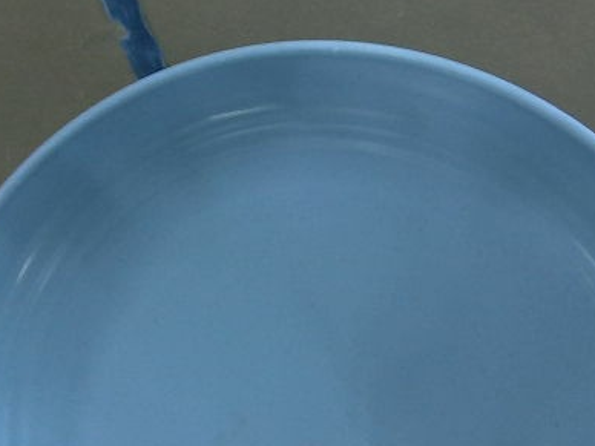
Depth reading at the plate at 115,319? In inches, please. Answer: Approximately 7.5 inches
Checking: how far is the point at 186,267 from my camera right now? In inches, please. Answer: Approximately 7.4 inches
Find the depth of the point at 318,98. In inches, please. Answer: Approximately 6.9 inches
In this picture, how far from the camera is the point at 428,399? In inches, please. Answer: Approximately 6.9 inches
